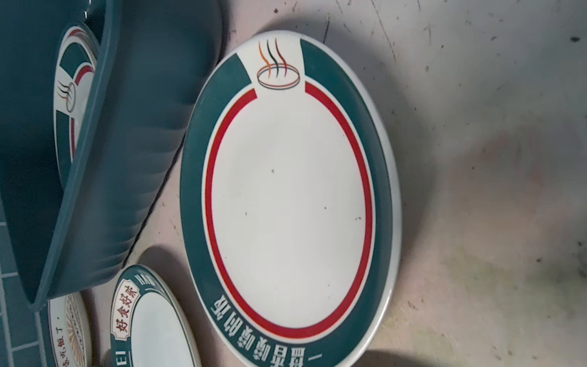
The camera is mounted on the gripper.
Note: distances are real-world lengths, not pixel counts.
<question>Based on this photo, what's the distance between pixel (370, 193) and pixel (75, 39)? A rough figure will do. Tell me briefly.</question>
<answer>The straight-line distance between pixel (370, 193) and pixel (75, 39) is 34 centimeters.</answer>
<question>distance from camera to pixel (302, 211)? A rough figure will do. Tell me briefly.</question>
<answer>In camera coordinates, pixel (302, 211) has a depth of 20 centimeters.</answer>
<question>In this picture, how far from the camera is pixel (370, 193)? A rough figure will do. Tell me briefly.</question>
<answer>Looking through the camera, pixel (370, 193) is about 15 centimeters away.</answer>
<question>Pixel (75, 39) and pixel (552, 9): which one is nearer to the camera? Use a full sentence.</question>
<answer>Of pixel (552, 9) and pixel (75, 39), the one nearer the lens is pixel (552, 9).</answer>
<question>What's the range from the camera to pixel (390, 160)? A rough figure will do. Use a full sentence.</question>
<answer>From the viewpoint of this photo, pixel (390, 160) is 13 centimeters away.</answer>
